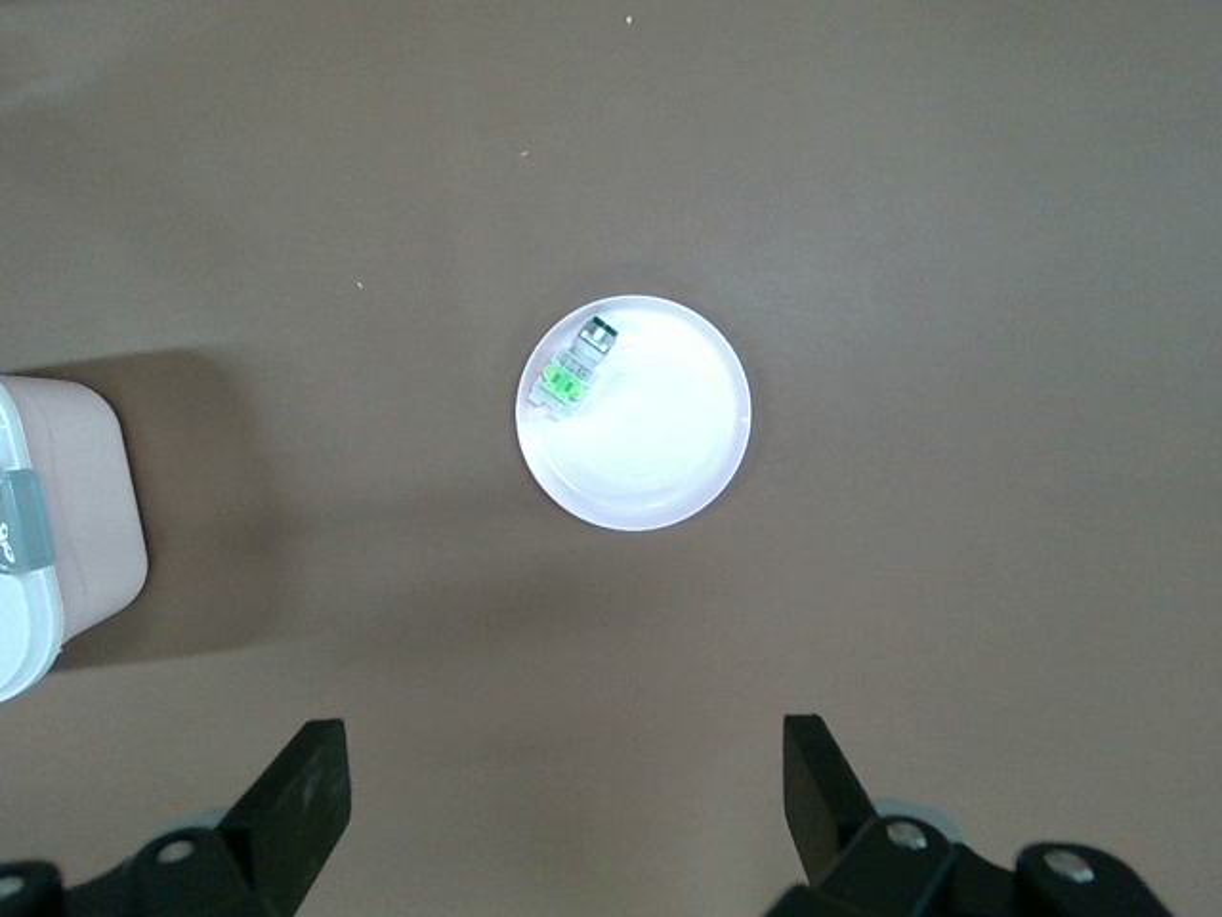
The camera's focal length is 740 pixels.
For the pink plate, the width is 7 inches.
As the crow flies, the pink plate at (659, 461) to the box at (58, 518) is 17 inches.
